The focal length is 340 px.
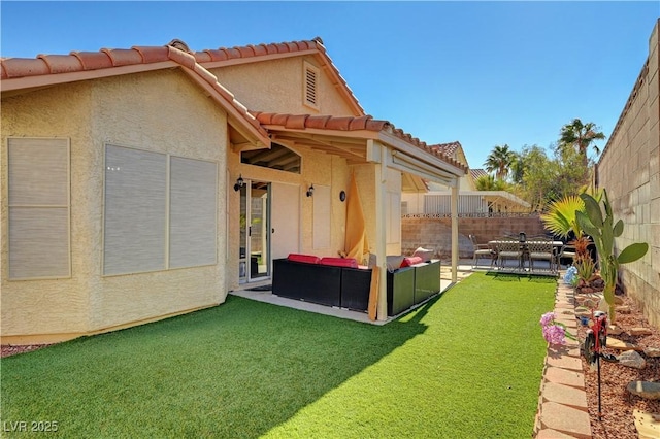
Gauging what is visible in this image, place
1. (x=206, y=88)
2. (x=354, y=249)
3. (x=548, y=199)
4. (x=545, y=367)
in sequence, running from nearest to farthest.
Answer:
(x=545, y=367)
(x=206, y=88)
(x=354, y=249)
(x=548, y=199)

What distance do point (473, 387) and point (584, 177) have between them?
35.2 meters

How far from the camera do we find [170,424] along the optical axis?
3740mm

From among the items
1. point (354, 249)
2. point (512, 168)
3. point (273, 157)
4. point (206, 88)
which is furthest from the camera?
point (512, 168)

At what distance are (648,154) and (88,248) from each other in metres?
10.8

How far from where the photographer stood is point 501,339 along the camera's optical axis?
655cm

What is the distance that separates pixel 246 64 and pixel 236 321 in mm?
8434

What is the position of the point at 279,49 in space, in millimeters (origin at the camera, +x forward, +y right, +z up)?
(12320, -1792, 6078)

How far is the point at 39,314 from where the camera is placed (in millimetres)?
6344

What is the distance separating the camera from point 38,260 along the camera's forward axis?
633cm

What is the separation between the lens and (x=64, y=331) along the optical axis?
6422 mm

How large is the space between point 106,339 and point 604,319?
8.08 metres

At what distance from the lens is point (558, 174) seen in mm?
32688

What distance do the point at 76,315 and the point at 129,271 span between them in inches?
45.3

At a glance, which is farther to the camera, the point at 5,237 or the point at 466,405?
the point at 5,237

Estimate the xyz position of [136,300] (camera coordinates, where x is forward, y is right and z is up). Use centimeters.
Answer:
(719, -404, -169)

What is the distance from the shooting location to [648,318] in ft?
21.9

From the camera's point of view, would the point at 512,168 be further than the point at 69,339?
Yes

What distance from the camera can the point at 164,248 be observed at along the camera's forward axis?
7695mm

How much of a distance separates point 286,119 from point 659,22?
7.29 m

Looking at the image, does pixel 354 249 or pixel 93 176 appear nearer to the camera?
pixel 93 176

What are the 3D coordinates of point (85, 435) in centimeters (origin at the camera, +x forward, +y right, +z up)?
(355, -253, -223)

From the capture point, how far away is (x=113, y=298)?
22.4 ft
